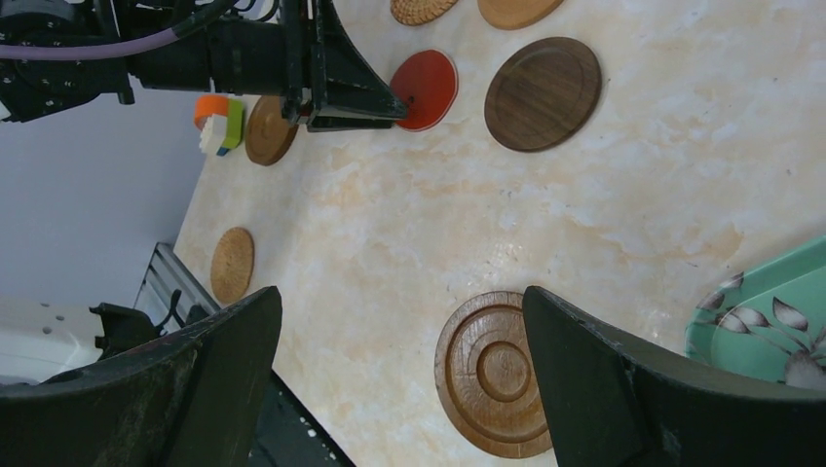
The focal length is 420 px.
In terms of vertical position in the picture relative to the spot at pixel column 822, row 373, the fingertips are further up.
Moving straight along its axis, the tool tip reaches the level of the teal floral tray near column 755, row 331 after 0.019 m.
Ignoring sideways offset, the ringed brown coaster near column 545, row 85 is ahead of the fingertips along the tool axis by 0.206 m.
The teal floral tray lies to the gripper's right.
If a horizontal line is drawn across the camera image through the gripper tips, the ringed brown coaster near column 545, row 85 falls above it.
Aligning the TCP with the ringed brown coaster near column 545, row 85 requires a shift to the right.
